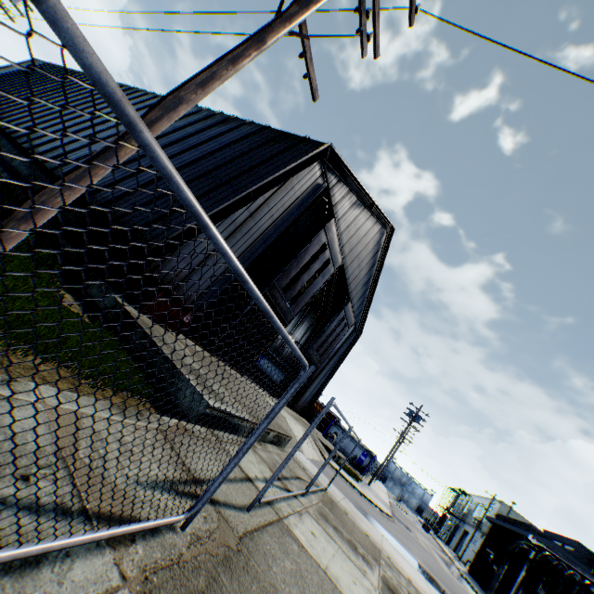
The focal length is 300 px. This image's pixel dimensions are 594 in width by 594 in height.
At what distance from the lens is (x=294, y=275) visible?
57.7ft

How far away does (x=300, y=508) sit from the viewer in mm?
6840

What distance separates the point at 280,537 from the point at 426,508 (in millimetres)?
87272

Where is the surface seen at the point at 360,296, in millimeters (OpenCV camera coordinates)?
(6014, -44, 28094)

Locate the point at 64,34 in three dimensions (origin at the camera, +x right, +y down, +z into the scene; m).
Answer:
(-0.66, -0.75, 0.85)

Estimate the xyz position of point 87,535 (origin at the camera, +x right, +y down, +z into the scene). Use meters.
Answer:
(-1.44, 1.64, 2.05)

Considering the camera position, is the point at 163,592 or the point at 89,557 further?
the point at 163,592

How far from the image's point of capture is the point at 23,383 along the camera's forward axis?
3213 millimetres

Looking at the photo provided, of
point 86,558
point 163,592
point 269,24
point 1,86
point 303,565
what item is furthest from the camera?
point 1,86

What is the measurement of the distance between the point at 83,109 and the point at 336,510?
28.7 metres

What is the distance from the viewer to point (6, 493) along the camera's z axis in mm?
2092

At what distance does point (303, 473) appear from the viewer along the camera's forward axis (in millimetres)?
10453

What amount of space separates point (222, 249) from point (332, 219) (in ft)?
55.2

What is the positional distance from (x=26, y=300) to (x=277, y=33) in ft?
18.9

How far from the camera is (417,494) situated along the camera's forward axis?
72938mm

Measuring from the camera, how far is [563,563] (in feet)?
18.9

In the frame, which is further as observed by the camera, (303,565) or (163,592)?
(303,565)

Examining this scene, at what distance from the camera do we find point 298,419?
24984mm

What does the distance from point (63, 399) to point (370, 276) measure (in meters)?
26.0

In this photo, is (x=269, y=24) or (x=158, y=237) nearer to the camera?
(x=269, y=24)

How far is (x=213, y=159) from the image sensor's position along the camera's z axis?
46.4ft

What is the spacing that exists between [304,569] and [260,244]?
12.1 metres

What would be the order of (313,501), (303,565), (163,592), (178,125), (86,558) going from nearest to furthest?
1. (86,558)
2. (163,592)
3. (303,565)
4. (313,501)
5. (178,125)
